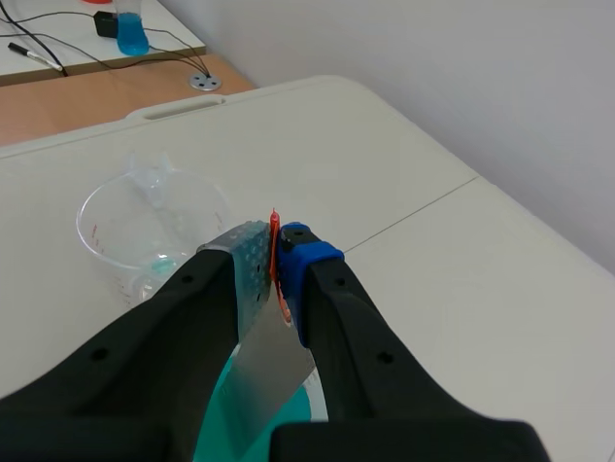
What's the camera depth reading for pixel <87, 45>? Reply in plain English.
888 millimeters.
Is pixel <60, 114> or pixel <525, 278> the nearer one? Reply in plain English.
Pixel <525, 278> is in front.
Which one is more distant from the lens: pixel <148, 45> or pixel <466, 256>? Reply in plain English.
Pixel <148, 45> is further away.
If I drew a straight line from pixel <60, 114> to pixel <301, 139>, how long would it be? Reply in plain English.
That's roughly 557 millimeters.
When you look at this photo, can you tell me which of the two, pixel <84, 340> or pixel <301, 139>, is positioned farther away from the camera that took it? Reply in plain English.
Pixel <301, 139> is the more distant one.
